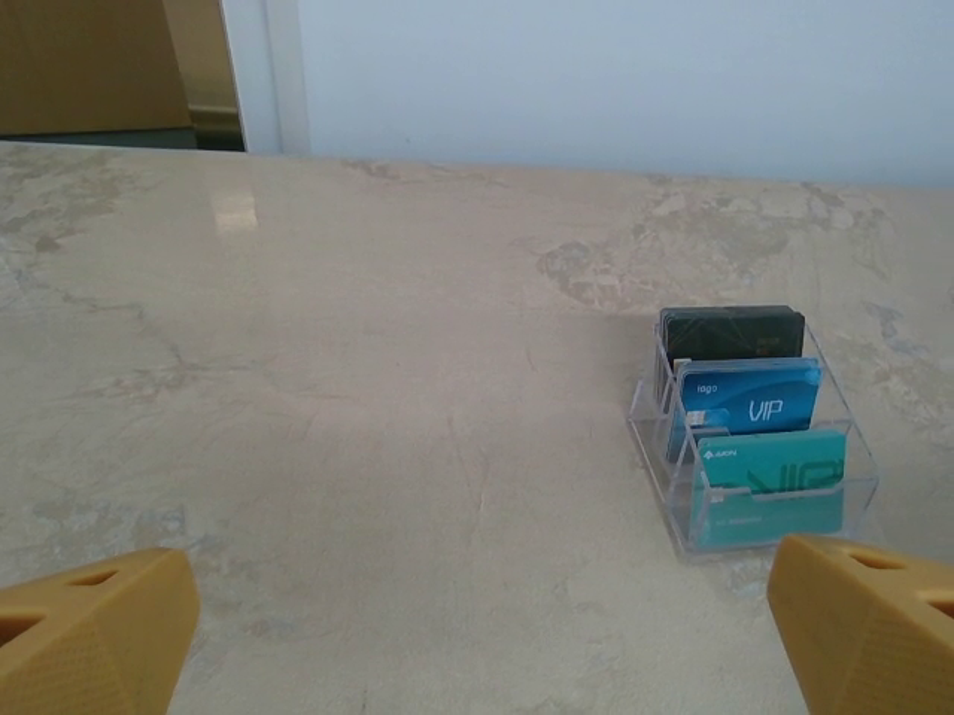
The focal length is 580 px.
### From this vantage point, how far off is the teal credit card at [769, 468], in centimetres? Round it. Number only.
31

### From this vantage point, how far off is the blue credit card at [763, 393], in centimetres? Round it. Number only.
32

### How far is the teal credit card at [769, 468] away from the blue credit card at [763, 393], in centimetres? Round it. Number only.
4

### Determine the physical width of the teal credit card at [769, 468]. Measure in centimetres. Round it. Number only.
6

